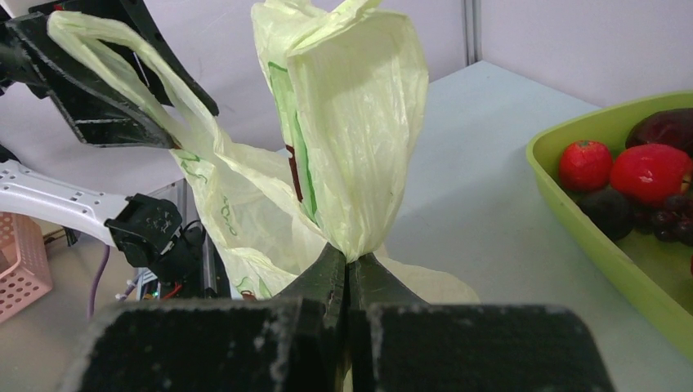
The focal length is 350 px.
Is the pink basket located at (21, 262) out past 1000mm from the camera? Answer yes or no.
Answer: No.
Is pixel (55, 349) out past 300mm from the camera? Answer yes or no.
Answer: Yes.
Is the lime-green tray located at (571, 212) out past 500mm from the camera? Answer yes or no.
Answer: No.
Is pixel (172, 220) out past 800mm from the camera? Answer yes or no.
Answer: No.
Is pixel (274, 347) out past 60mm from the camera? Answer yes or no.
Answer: No.
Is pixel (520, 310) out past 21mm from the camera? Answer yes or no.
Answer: Yes.
